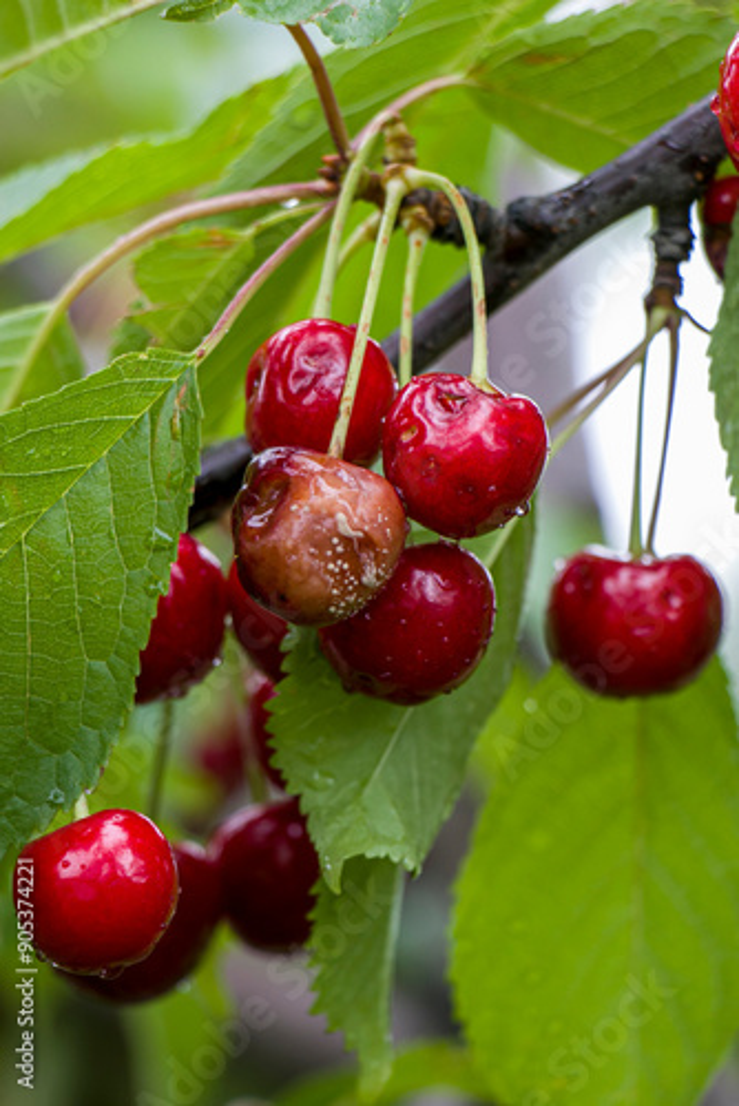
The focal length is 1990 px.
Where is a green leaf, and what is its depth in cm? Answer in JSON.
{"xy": [390, 746], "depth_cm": 26.0}
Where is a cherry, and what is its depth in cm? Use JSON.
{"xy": [315, 534], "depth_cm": 21.9}
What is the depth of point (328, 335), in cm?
24.1
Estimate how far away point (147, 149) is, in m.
0.32
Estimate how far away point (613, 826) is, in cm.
33.2
